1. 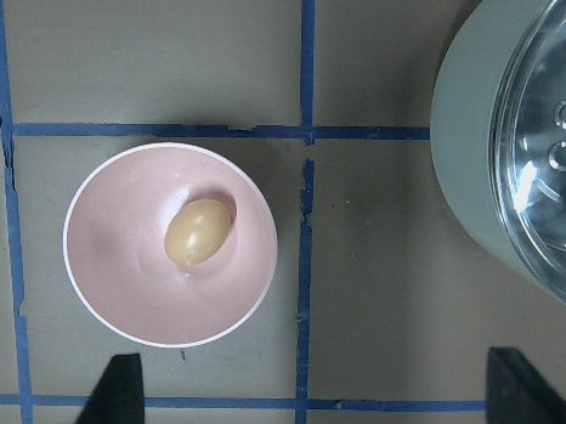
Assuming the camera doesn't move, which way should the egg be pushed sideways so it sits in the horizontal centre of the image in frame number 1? right
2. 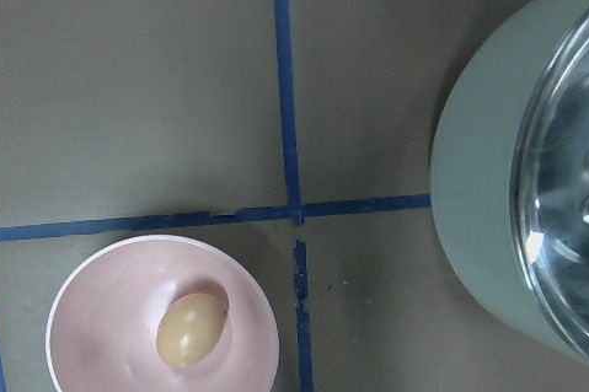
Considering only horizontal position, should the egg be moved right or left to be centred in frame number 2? right
